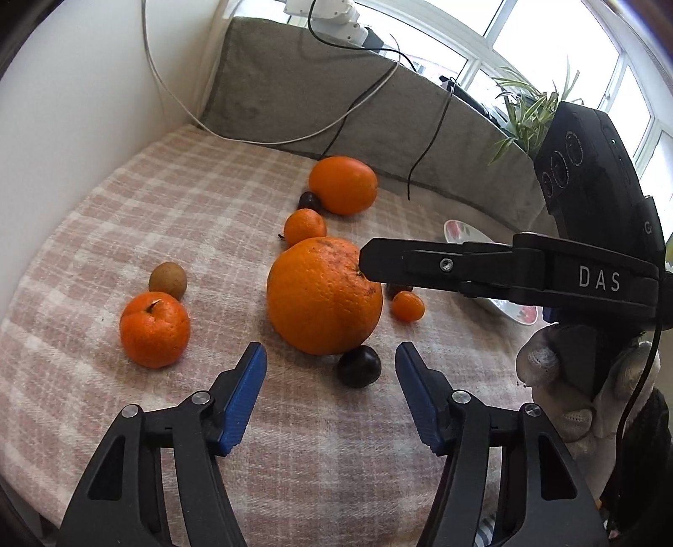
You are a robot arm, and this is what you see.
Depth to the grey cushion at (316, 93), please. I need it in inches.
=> Looks like 11.9 inches.
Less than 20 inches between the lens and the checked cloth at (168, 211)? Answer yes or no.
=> yes
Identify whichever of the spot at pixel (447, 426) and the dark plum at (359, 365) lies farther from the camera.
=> The more distant is the dark plum at (359, 365).
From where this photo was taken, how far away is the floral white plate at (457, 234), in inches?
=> The floral white plate at (457, 234) sits about 13.0 inches away.
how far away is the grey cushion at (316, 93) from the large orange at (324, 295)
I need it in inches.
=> Looks like 12.9 inches.
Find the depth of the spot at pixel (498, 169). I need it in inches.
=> Somewhere near 14.5 inches.
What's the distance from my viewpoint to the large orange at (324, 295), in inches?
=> About 5.1 inches from the camera.
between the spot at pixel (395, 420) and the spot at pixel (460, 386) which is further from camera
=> The spot at pixel (460, 386) lies farther out.
